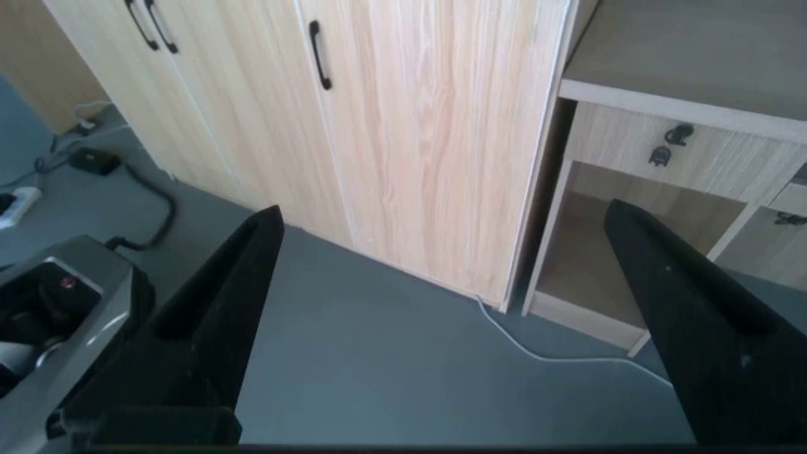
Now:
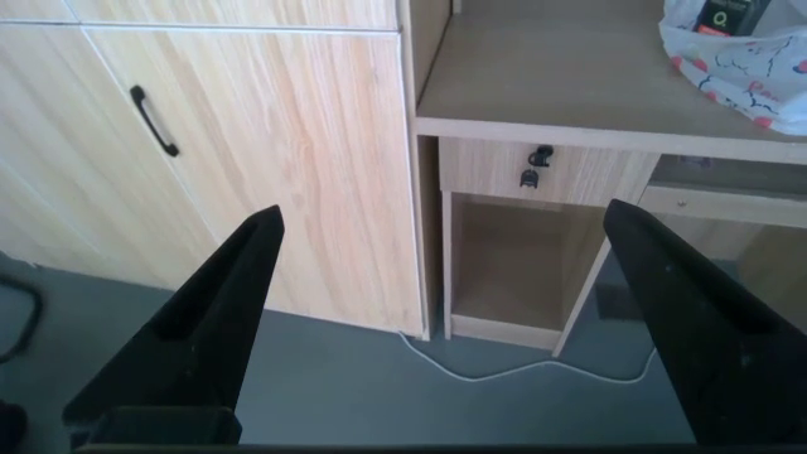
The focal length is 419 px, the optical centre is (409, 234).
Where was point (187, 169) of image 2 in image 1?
[333, 104]
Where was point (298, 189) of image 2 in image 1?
[427, 137]
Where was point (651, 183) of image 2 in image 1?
[794, 180]
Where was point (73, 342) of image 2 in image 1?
[196, 246]
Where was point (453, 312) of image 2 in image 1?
[537, 288]
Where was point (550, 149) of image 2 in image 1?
[690, 128]
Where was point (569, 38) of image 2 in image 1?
[730, 26]
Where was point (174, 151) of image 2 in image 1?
[328, 85]
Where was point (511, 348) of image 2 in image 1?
[586, 339]
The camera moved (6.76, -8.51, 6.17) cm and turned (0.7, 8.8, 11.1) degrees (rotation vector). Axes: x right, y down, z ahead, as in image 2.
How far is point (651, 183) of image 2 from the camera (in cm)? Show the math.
Same point in image 1: (794, 180)
Lens distortion: small
Corrected for the turn = (794, 180) rotated by (-0.7, -8.8, -11.1) degrees = (675, 132)
Parallax in y = 132 - 183 = -51 px
Pixels from centre = 132 - 234 = -102 px
Depth = (focal length * move down - pixels from centre * move ahead) / parallax = (419 * (-8.51) - (-102) * 6.17) / (-51) = (-3565.69 - (-629.34)) / (-51) = -2936.35 / (-51) = 57.6 cm
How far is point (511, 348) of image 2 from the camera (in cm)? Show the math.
Same point in image 1: (586, 339)
Lens distortion: small
Corrected for the turn = (586, 339) rotated by (-0.7, -8.8, -11.1) degrees = (531, 310)
Parallax in y = 310 - 348 = -38 px
Pixels from centre = 310 - 234 = 76 px
Depth = (focal length * move down - pixels from centre * move ahead) / parallax = (419 * (-8.51) - 76 * 6.17) / (-38) = (-3565.69 - 468.92) / (-38) = -4034.61 / (-38) = 106.2 cm
